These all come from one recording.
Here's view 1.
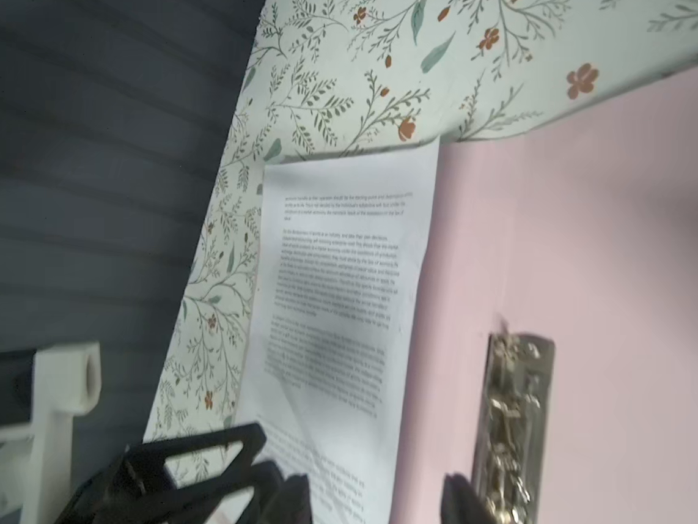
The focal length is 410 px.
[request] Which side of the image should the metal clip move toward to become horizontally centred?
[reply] left
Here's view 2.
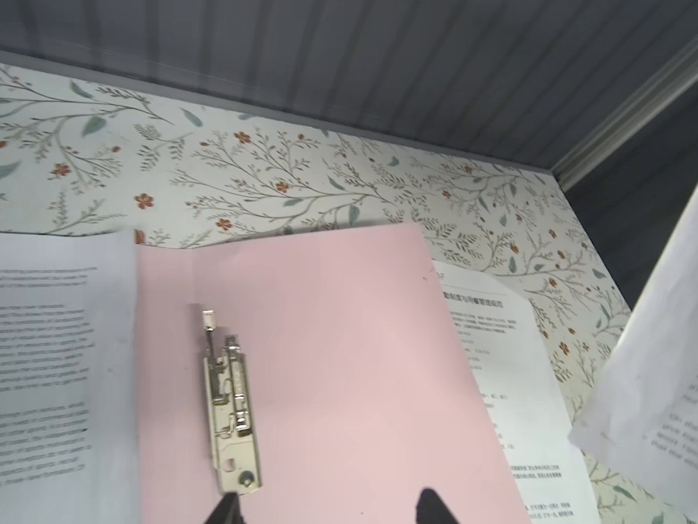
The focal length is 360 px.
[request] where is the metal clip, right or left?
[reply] left
